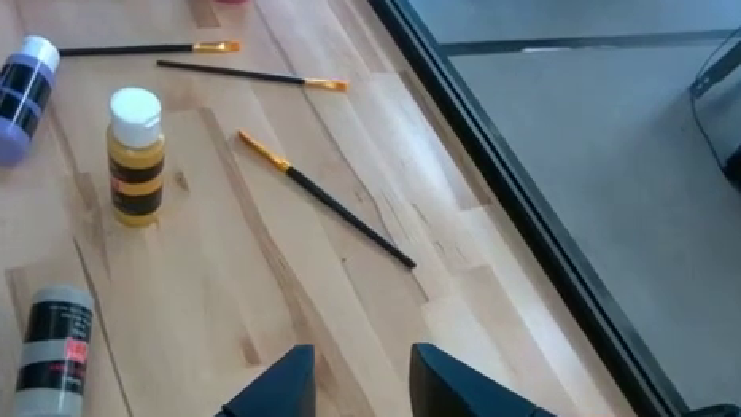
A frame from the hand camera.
Q1. Along the camera's left-right direction, which way would the dark-handled paintbrush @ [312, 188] have to move to get closer to the yellow bottle @ [134, 136]: left or right? Answer in JSON.
A1. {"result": "left"}

Q2. If the image were flipped so that up becomes down, which side of the yellow bottle @ [134, 136] would the dark-handled paintbrush be on, left or right? Answer in JSON.
A2. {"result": "right"}

